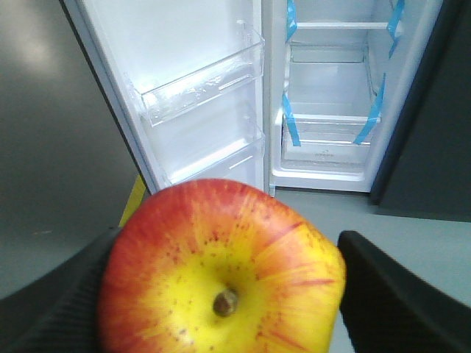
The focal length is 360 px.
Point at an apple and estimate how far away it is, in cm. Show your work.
Position in the image: (216, 268)
Opposite edges: (107, 266), (344, 266)
Size in the image = 344 - 107 = 237 px
Real size ≈ 6.4 cm
Depth = focal length × real size / size in the image = 360 × 6.4 / 237 = 9.7 cm
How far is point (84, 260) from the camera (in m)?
0.095
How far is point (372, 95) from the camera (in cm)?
119.2
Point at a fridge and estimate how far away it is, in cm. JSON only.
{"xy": [267, 95], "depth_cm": 92.7}
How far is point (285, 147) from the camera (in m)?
1.257
